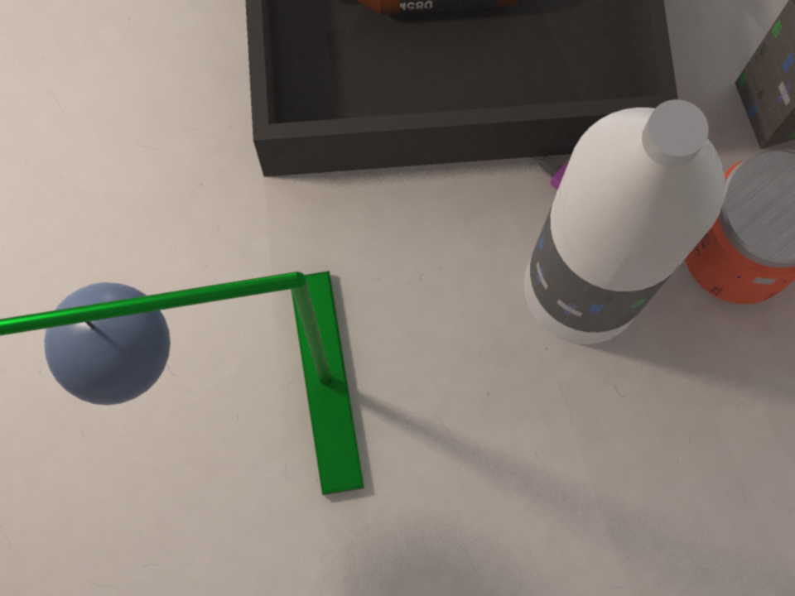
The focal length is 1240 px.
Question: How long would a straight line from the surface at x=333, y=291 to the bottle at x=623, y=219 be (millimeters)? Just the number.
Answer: 303

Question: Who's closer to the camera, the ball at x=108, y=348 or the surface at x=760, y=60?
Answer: ball at x=108, y=348

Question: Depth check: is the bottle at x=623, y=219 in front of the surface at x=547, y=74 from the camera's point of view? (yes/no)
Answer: yes

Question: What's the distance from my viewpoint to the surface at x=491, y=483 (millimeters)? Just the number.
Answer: 879

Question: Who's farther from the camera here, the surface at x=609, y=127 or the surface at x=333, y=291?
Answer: surface at x=333, y=291

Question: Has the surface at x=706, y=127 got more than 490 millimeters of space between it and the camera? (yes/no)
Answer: yes

